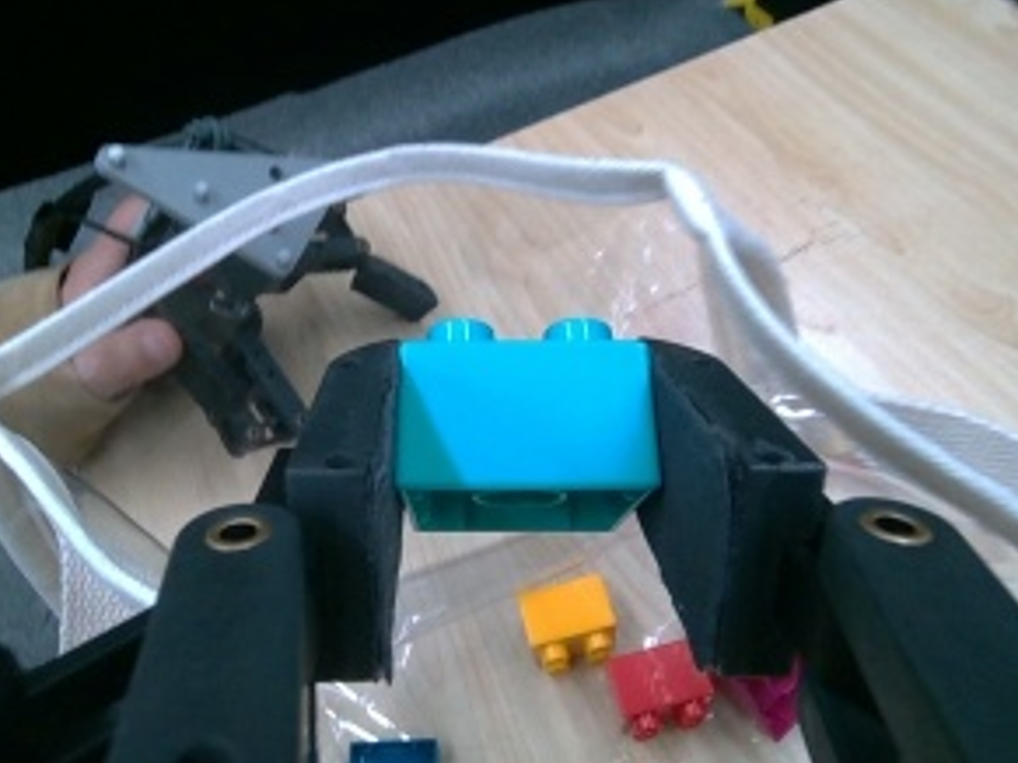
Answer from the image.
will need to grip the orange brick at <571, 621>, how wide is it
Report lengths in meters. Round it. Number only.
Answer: 0.03
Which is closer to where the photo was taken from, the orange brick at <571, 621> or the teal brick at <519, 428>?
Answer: teal brick
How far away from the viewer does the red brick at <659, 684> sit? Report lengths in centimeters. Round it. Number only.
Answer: 25
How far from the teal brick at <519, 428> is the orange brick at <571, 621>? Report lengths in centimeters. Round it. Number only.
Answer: 20
